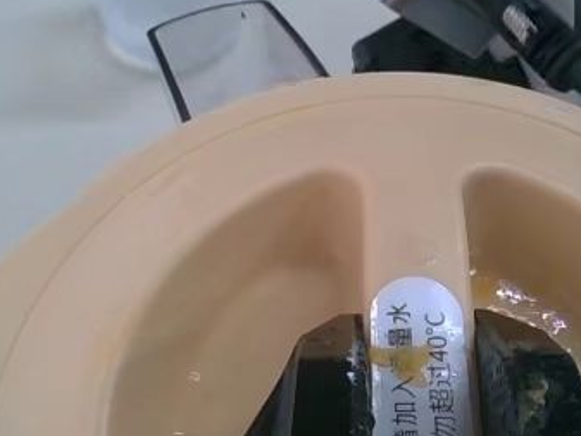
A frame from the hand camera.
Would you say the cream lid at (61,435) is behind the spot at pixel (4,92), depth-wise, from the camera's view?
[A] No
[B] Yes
A
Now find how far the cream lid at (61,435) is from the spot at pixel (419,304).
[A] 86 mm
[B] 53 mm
B
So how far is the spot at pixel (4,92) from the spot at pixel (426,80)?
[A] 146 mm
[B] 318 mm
B
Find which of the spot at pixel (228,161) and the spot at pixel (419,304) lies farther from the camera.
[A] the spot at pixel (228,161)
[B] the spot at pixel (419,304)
A
